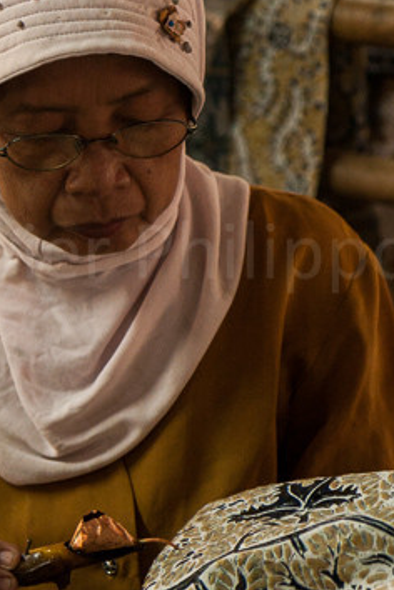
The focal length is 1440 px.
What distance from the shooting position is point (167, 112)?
4.06 feet

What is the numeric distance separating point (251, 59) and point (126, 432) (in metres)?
0.85

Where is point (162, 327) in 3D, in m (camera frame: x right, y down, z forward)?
(-0.03, 0.03, 1.34)

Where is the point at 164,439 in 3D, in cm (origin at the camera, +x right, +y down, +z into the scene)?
(-3, 13, 133)

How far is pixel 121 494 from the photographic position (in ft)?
4.31

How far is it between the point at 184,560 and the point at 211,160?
1.11 meters

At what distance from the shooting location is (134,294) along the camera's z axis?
1.32m

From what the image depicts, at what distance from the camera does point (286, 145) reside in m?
2.02

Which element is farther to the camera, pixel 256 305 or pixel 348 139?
pixel 348 139

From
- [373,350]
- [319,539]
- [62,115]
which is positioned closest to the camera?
[319,539]

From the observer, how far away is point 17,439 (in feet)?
4.31

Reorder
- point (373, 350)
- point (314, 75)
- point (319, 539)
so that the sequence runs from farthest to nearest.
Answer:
point (314, 75)
point (373, 350)
point (319, 539)

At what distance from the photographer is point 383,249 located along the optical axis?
2335 millimetres

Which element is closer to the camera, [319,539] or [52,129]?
[319,539]

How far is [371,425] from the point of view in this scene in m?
1.38

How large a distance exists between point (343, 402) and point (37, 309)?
0.30 metres

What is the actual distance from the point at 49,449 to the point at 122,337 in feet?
0.40

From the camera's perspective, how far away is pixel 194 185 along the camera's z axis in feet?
4.55

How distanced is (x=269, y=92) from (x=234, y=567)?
112cm

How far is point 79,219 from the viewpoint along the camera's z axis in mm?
1248

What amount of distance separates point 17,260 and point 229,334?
8.3 inches

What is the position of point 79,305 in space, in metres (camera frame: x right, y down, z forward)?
(-0.11, 0.01, 1.33)

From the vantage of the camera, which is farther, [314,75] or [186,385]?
[314,75]
